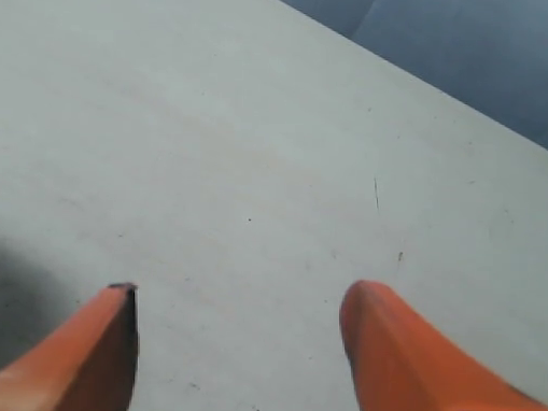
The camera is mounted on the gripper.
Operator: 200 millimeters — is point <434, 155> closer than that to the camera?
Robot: No.
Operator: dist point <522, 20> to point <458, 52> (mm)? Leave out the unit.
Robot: 72
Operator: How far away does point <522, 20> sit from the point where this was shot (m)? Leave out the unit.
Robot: 0.497
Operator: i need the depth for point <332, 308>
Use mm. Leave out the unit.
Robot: 434
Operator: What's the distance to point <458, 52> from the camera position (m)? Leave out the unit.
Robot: 0.558
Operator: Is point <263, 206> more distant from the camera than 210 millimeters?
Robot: Yes.
